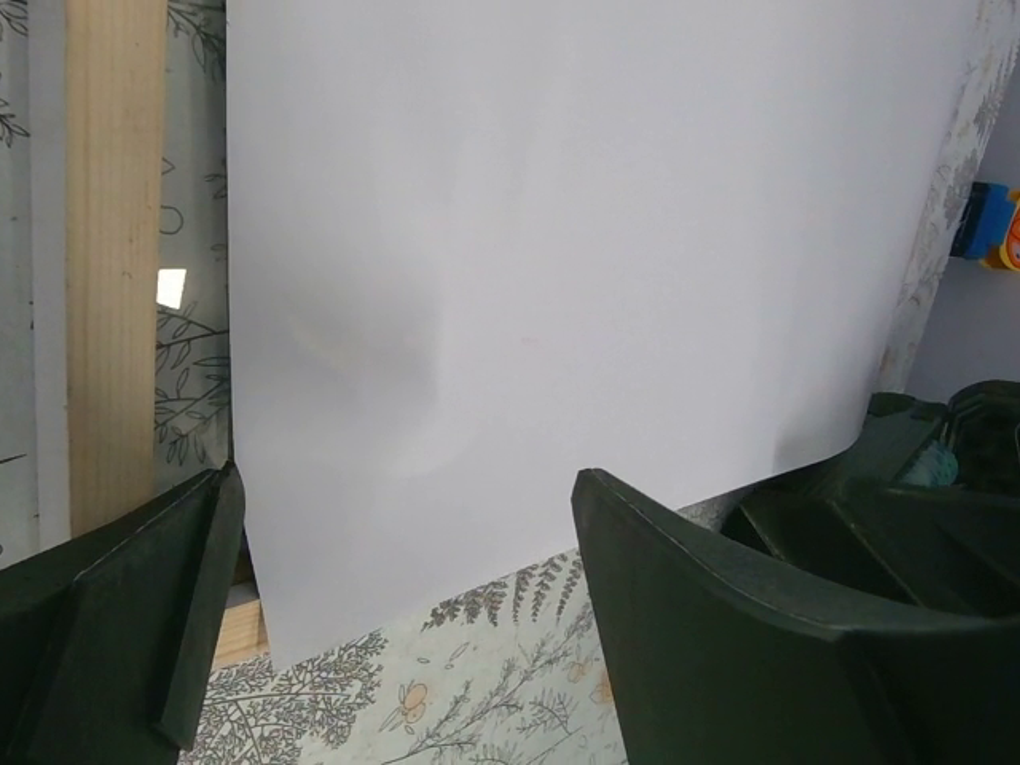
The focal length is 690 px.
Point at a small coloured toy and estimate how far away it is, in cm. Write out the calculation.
Pixel: (1014, 222)
Opposite edges: (1007, 268), (1016, 192)
Size in pixels = √((1016 - 1007)² + (268 - 192)²) = 77 px
Real size ≈ 5.8 cm
Distance = focal length × real size / size in pixels = 690 × 5.8 / 77 = 52.0 cm
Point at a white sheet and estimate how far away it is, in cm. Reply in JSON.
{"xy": [577, 200], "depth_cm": 21.6}
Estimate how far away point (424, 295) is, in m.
0.18
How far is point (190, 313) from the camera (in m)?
0.14
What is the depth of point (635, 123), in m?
0.22
